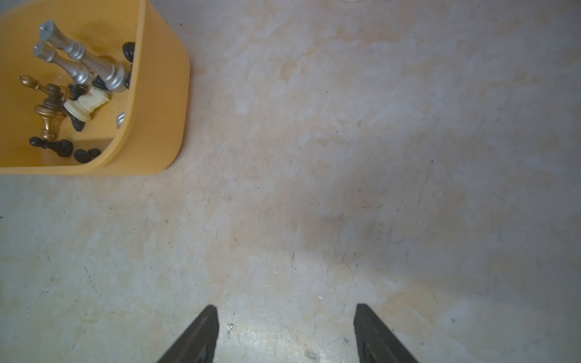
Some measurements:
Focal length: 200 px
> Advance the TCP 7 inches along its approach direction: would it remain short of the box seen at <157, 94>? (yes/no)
no
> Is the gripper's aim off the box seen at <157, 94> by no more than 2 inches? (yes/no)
no
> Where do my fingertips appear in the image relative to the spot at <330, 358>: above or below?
above
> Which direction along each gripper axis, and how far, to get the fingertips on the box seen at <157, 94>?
4.3 inches to the left / 3.1 inches up / 4.8 inches forward
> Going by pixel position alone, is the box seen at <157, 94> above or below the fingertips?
above
